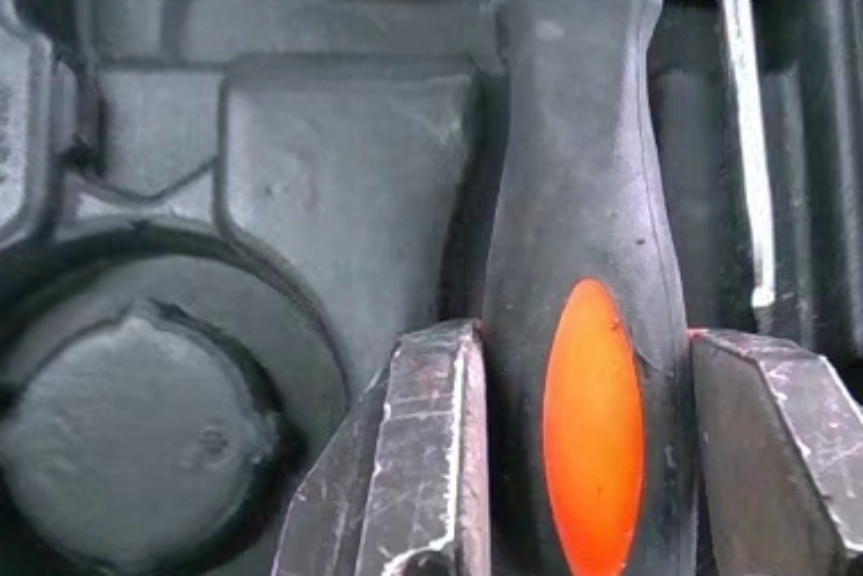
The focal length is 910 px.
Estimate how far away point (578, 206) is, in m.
0.093
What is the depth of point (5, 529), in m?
0.108
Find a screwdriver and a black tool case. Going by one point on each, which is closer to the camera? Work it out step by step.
Screwdriver: pixel (585, 332), depth ≈ 9.0 cm
Black tool case: pixel (158, 124), depth ≈ 11.9 cm
Comparison: 9.0 < 11.9
Answer: screwdriver
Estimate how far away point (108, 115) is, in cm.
11.9
